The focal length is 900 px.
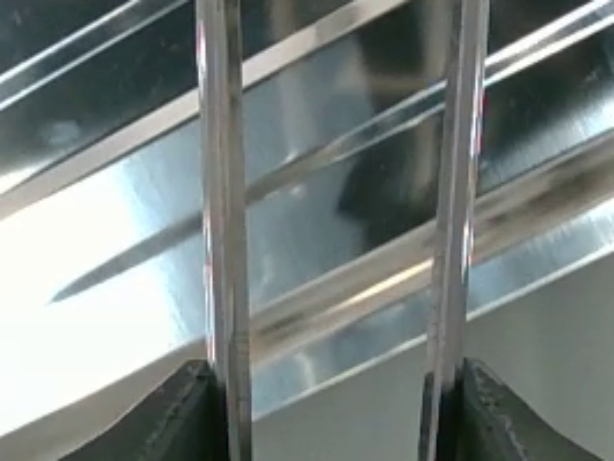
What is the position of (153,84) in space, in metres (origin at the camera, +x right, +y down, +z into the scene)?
(-0.032, -0.031, 0.191)

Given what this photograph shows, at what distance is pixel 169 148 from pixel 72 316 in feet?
0.15

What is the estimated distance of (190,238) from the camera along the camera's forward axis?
0.648 feet

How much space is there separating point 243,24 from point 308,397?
0.274 feet

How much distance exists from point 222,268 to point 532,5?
8.4cm

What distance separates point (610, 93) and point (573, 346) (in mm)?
55

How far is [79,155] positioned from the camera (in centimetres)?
19.6

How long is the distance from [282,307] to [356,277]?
0.02 metres

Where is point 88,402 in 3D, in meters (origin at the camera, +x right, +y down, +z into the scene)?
(-0.050, 0.040, 0.207)

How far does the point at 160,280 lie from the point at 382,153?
0.06 metres

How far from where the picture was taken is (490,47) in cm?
18.3

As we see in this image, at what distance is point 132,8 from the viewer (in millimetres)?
188

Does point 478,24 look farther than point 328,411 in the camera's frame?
No

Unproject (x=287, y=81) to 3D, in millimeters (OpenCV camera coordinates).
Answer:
(-4, -31, 189)

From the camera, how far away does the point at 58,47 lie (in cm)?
19.2

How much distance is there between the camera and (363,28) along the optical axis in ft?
0.61

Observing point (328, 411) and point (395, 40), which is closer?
point (395, 40)

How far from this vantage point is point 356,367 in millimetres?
196

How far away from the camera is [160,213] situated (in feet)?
0.65

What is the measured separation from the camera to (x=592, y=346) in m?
0.20
